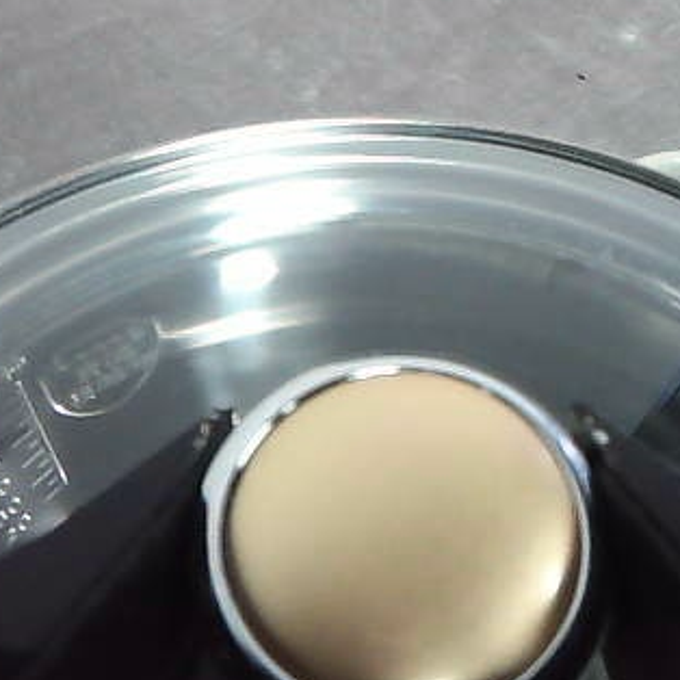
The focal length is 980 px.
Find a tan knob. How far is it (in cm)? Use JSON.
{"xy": [406, 533], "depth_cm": 11.2}
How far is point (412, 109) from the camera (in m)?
0.427
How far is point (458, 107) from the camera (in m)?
0.429
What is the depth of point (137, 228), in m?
0.214
